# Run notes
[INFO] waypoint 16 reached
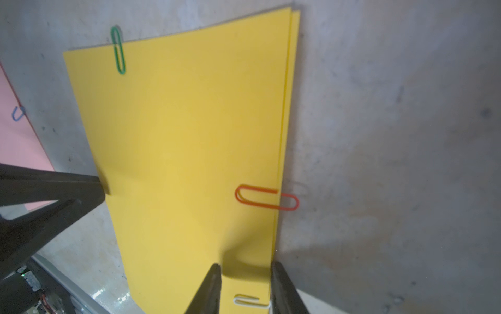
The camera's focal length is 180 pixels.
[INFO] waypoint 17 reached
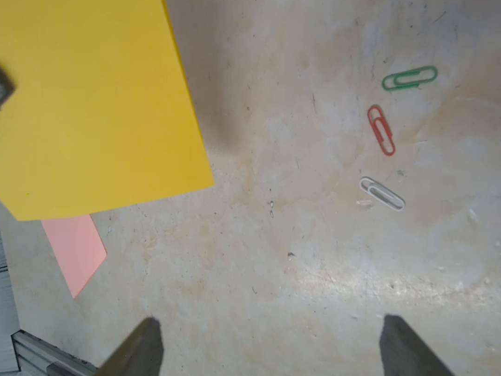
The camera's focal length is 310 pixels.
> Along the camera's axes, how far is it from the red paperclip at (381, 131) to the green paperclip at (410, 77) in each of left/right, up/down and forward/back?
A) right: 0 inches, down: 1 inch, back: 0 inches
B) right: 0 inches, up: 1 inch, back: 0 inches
B
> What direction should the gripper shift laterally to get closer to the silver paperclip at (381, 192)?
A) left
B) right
B
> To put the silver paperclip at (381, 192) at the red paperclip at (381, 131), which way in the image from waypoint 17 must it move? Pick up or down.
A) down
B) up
B
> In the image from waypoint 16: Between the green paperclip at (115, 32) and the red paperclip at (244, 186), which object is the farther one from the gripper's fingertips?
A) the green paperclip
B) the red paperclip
A
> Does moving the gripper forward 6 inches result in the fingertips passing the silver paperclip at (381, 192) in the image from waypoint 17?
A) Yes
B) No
A
